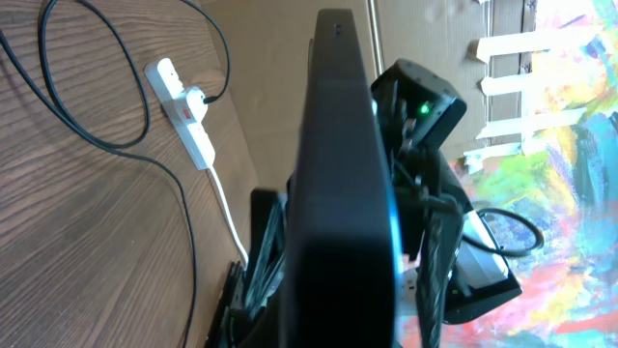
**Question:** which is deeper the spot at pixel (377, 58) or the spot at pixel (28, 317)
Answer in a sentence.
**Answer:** Comparing the spot at pixel (377, 58) with the spot at pixel (28, 317), the object at greater depth is the spot at pixel (377, 58).

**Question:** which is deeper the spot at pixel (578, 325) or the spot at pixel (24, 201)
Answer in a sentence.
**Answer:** Comparing the spot at pixel (578, 325) with the spot at pixel (24, 201), the object at greater depth is the spot at pixel (578, 325).

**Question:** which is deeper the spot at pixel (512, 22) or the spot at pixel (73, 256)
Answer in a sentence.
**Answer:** Comparing the spot at pixel (512, 22) with the spot at pixel (73, 256), the object at greater depth is the spot at pixel (512, 22).

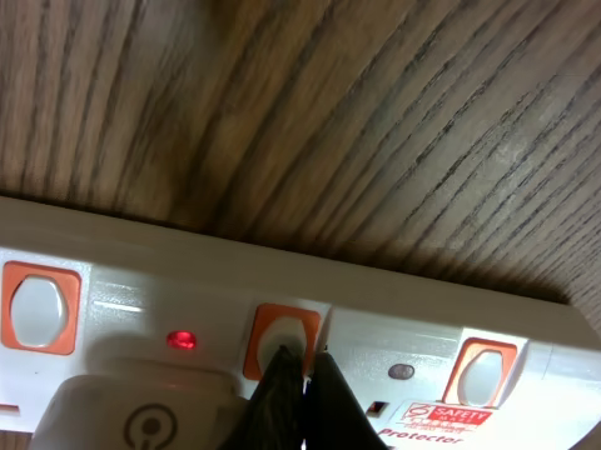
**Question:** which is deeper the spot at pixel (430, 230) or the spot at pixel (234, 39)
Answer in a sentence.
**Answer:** Comparing the spot at pixel (430, 230) with the spot at pixel (234, 39), the object at greater depth is the spot at pixel (430, 230).

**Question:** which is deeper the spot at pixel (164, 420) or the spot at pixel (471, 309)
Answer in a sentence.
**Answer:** Comparing the spot at pixel (164, 420) with the spot at pixel (471, 309), the object at greater depth is the spot at pixel (471, 309).

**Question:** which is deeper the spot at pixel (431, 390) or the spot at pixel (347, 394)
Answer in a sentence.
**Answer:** Comparing the spot at pixel (431, 390) with the spot at pixel (347, 394), the object at greater depth is the spot at pixel (431, 390).

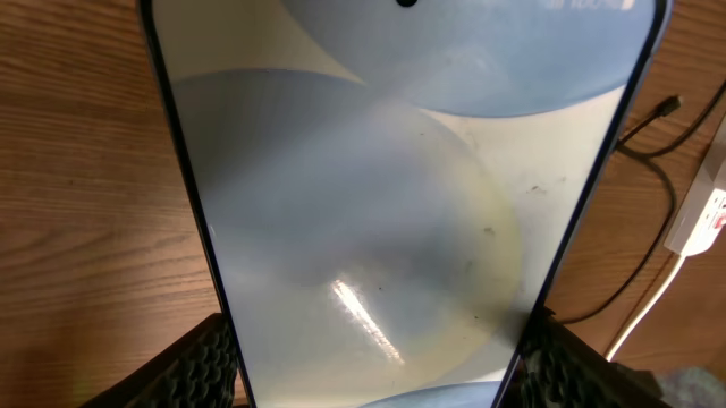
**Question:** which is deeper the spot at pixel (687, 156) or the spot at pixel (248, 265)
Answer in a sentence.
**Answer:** Comparing the spot at pixel (687, 156) with the spot at pixel (248, 265), the object at greater depth is the spot at pixel (687, 156).

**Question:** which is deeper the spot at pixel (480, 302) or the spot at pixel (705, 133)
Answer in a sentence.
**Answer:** Comparing the spot at pixel (480, 302) with the spot at pixel (705, 133), the object at greater depth is the spot at pixel (705, 133).

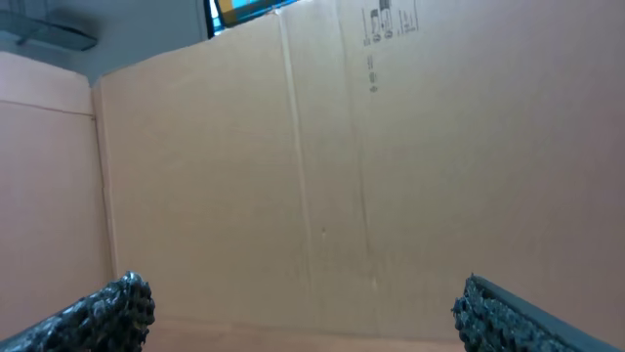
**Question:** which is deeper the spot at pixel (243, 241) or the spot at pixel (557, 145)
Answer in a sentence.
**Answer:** Comparing the spot at pixel (243, 241) with the spot at pixel (557, 145), the object at greater depth is the spot at pixel (243, 241).

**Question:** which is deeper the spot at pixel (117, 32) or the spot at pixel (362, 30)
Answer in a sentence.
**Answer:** Comparing the spot at pixel (117, 32) with the spot at pixel (362, 30), the object at greater depth is the spot at pixel (117, 32).

